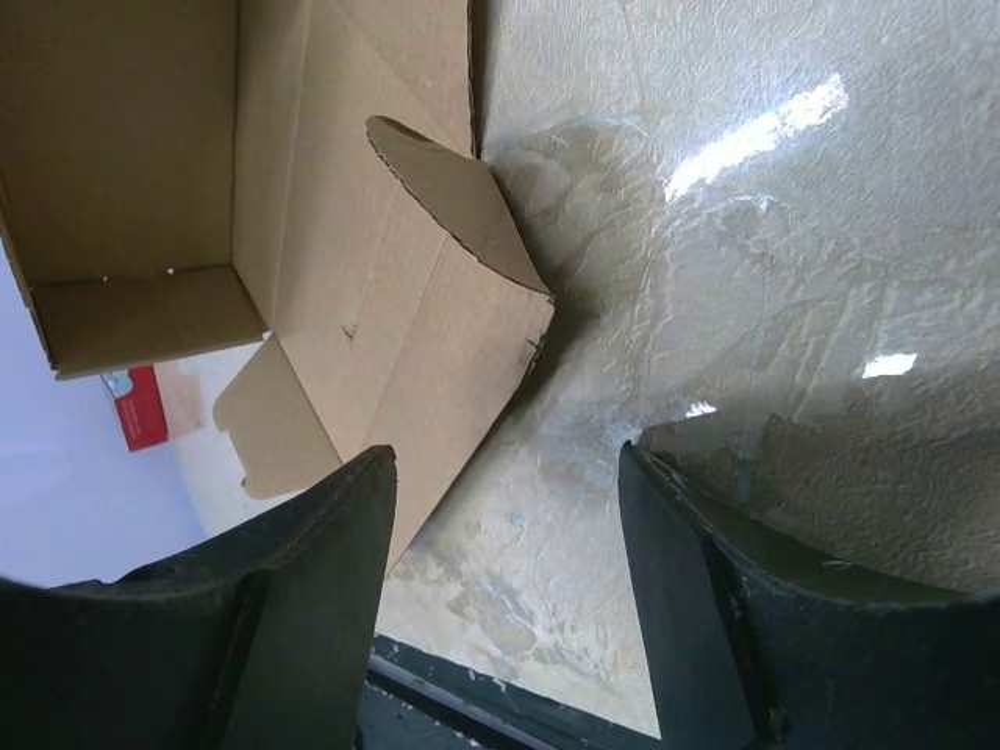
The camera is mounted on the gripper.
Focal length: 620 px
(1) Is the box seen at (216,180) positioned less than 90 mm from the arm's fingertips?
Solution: no
